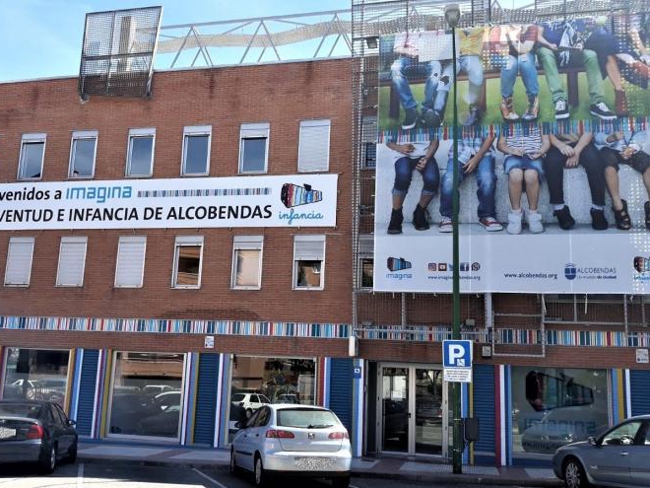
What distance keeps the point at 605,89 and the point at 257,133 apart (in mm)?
9426

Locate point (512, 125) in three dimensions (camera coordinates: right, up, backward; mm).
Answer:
(4842, 3059, -19090)

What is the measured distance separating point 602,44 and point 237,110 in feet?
33.1

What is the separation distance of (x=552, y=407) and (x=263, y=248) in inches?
339

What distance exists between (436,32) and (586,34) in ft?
12.5

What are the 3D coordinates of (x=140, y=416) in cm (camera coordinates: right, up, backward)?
(-527, -492, -2041)

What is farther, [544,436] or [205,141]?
[205,141]

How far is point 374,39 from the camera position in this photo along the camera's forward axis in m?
20.9

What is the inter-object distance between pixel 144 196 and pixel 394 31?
8.81 m

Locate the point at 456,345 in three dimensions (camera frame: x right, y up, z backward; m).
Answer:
(2.77, -2.14, -15.52)

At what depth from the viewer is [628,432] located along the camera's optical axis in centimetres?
1266

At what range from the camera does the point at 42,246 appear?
21.8 m

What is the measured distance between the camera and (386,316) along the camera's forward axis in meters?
19.4

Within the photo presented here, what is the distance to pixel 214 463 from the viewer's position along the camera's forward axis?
1608cm

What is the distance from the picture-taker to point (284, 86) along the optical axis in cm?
2142

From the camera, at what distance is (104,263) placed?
69.9 feet

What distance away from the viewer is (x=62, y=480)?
1245 centimetres

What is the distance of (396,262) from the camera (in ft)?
61.8

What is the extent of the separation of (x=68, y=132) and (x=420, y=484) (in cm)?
1535
